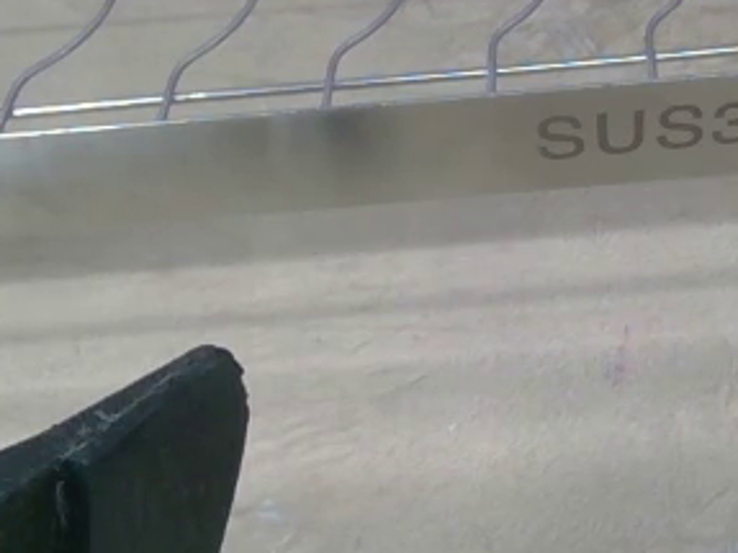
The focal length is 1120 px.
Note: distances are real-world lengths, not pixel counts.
Measure how far pixel x=608, y=37 and pixel x=340, y=343 are from each other. That's roughly 13 centimeters.
What is the true 3D distance from pixel x=410, y=91 to pixel x=137, y=78? The distance is about 8 centimeters.
What is the depth value of pixel x=608, y=37? It's about 34 centimeters away.
Quick one: depth of pixel x=410, y=91? About 34 centimeters from the camera.
Checking: how far is pixel x=582, y=268 from my camera right now? Depth: 29 centimeters.
depth of pixel x=536, y=394 Roughly 27 centimeters from the viewpoint.
